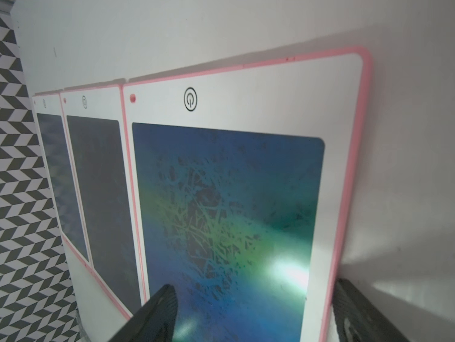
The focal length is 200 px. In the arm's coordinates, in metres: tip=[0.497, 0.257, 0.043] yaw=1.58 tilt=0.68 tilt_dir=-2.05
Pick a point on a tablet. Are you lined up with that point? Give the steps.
Tablet: at (244, 138)
Spot straight below the gripper: (260, 265)
Gap right in the image ≈ -0.009 m
Gap up in the image ≈ 0.066 m
Image right, in the arm's axes = (cos(yaw), sin(yaw)) = (cos(1.58), sin(1.58)) = (-0.009, 1.000)
Image up, in the arm's axes = (-sin(yaw), cos(yaw)) = (-1.000, -0.009)
Move = gap right * image right + gap up * image up = -0.009 * (-0.009, 1.000) + 0.066 * (-1.000, -0.009) = (-0.066, -0.010) m
New position = tip + move = (0.497, 0.257) + (-0.066, -0.010) = (0.431, 0.247) m
Distance to move = sqrt((-0.066)^2 + (-0.010)^2) = 0.067 m
Lined up (within 0.02 m)? 0.067 >= 0.02, so no
